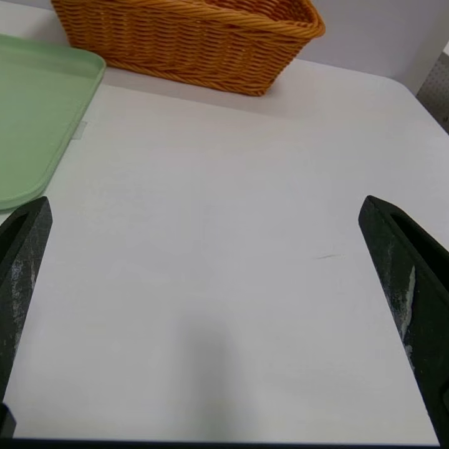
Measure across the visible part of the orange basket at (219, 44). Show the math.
True span ≈ 23.6 cm
Opposite edges: (78, 47), (302, 47)
Span in pixels = 302 - 78 = 224 px
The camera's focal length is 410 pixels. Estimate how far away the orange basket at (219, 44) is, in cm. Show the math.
Depth = focal length × true span / span in pixels = 410 × 23.6 / 224 = 43.2 cm
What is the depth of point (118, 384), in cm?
19.0
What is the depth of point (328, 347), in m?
0.23
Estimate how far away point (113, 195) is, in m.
0.29
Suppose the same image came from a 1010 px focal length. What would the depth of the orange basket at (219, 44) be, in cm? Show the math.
Depth = focal length × true span / span in pixels = 1010 × 23.6 / 224 = 106.4 cm
